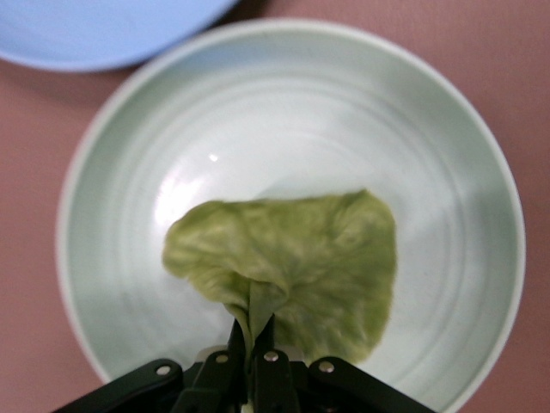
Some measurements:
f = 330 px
Camera-to-point 223,26 range?
About 15.7 cm.

Point 318,21 is how far from the camera?
About 15.4 cm.

What's the distance between point 462,323 and the lettuce at 292,268?
About 8.3 cm.

Please verify whether the lens is less than 30 cm from the lettuce at 292,268. Write 1 for yes and 0 for no.
1

What is the distance between point 235,30 and point 74,91, measured point to point?
About 9.4 cm.

Say the depth of point 235,30.
About 13.3 cm.

